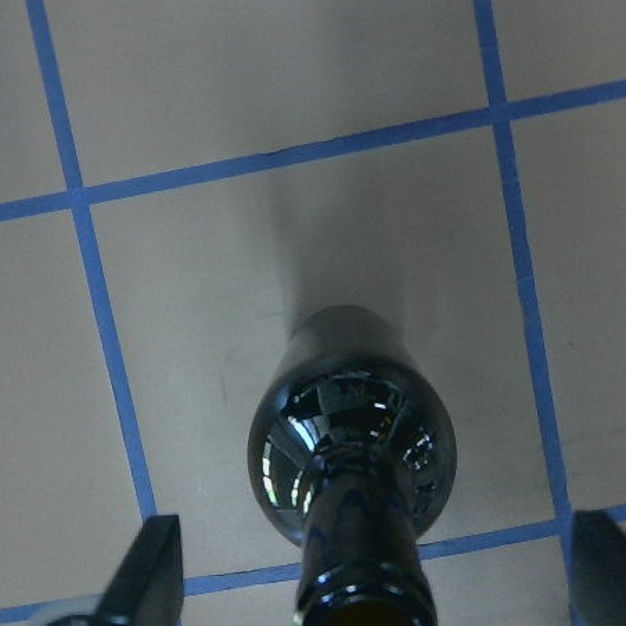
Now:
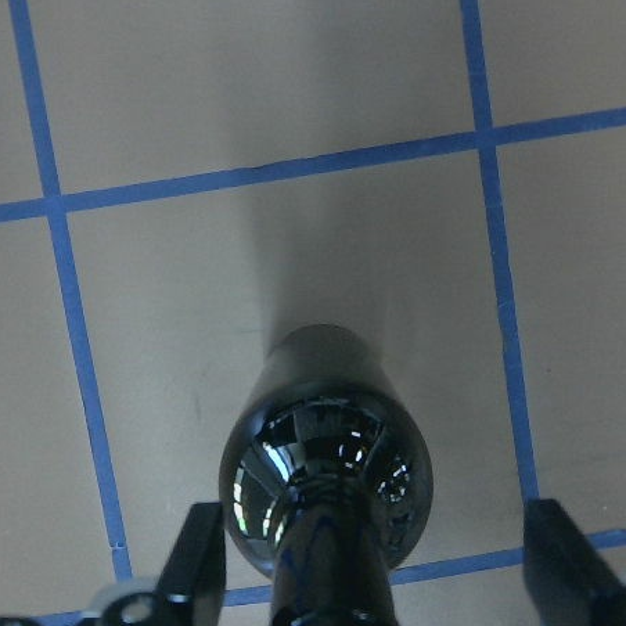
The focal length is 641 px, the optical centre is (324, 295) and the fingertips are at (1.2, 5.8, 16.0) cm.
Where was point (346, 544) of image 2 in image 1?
[372, 510]
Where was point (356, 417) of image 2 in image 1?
[379, 389]
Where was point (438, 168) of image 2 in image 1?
[453, 145]
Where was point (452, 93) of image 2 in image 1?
[464, 70]
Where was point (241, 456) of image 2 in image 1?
[268, 431]
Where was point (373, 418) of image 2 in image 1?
[395, 390]
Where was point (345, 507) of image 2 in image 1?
[371, 476]
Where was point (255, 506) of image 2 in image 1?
[283, 477]
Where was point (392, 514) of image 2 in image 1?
[417, 482]
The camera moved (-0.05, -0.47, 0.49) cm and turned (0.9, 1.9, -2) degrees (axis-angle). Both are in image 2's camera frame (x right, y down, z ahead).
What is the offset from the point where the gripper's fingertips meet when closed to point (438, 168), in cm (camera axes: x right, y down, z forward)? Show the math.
In image 1: (453, 145)
Lens distortion: small
With the camera's turn undone = (453, 145) rotated by (-0.9, -1.9, 2) degrees = (436, 161)
Parallax in y = 161 - 168 = -7 px, too small to triangulate
Estimated depth ≈ 35.4 cm
Right of the camera = (x - centre x) * depth / focal length = (438 - 324) * 35.4 / 641 = 6.3 cm
Down from the camera = (y - centre y) * depth / focal length = (168 - 295) * 35.4 / 641 = -7.0 cm
Offset = (right, down, depth) - fingertips = (6.3, -7.0, 35.4) - (1.2, 5.8, 16.0) = (5.1, -12.8, 19.4) cm
Is that point where the fingertips would close? no
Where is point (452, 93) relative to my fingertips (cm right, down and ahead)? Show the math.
In image 1: (464, 70)
Lens distortion: small
With the camera's turn undone = (464, 70) rotated by (-0.9, -1.9, 2) degrees = (449, 87)
Parallax in y = 87 - 93 = -6 px, too small to triangulate
Estimated depth ≈ 35.0 cm
Right of the camera = (x - centre x) * depth / focal length = (452 - 324) * 35.0 / 641 = 7.0 cm
Down from the camera = (y - centre y) * depth / focal length = (93 - 295) * 35.0 / 641 = -11.0 cm
Offset = (right, down, depth) - fingertips = (7.0, -11.0, 35.0) - (1.2, 5.8, 16.0) = (5.8, -16.8, 19.0) cm
Is that point where the fingertips would close? no
